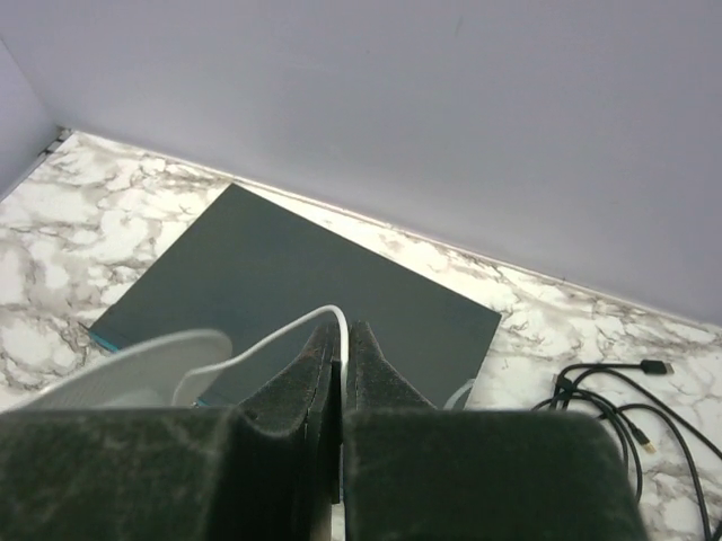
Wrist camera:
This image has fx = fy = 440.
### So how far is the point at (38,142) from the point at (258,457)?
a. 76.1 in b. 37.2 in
b. 37.2 in

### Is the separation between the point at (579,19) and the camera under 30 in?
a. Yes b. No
a. Yes

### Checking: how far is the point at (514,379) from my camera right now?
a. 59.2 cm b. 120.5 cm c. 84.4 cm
a. 59.2 cm

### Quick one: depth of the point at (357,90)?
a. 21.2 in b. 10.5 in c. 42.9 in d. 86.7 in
a. 21.2 in

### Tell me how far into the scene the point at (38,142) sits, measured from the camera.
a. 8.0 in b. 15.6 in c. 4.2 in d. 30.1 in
d. 30.1 in

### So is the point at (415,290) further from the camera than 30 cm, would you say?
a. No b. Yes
b. Yes

